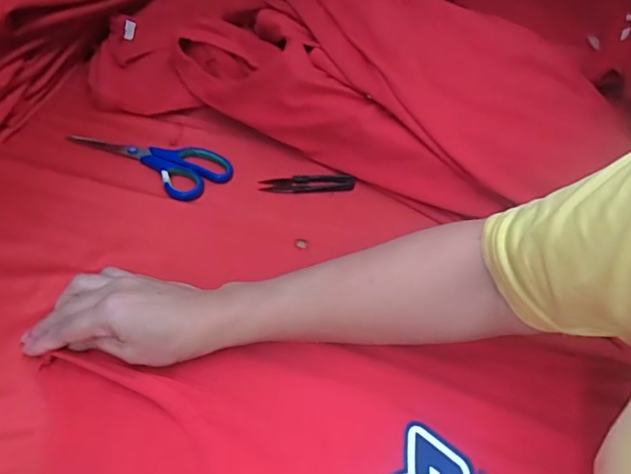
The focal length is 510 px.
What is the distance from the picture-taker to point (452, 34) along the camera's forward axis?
0.554 m

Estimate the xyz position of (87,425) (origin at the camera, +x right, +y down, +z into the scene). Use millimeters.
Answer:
(-161, 133, 357)

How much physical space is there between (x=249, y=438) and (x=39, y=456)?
141 mm

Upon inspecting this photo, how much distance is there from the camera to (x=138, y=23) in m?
0.673

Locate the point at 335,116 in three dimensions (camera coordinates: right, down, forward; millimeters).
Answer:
(22, -129, 542)

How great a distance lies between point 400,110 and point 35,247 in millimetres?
376

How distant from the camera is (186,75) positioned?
0.596 m

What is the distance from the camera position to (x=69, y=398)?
0.366 m

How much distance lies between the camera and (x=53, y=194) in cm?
50.8

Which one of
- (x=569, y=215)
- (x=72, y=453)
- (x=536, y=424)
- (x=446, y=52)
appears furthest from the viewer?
(x=446, y=52)

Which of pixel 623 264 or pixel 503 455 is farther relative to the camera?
pixel 503 455

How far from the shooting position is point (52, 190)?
512 mm

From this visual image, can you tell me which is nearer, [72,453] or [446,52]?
[72,453]

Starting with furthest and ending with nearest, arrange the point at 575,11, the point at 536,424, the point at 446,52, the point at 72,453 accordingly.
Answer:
the point at 575,11
the point at 446,52
the point at 536,424
the point at 72,453

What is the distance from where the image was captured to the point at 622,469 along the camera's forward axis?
9.48 inches

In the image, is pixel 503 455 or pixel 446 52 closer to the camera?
pixel 503 455

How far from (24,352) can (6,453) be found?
72 millimetres

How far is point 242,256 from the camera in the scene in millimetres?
475

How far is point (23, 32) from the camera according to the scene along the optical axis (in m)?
0.497

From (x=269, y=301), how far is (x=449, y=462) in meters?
0.173

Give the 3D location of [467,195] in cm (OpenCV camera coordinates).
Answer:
(15.3, -4.1, 50.7)

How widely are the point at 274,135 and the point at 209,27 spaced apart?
0.157 metres

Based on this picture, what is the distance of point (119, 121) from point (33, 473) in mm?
393
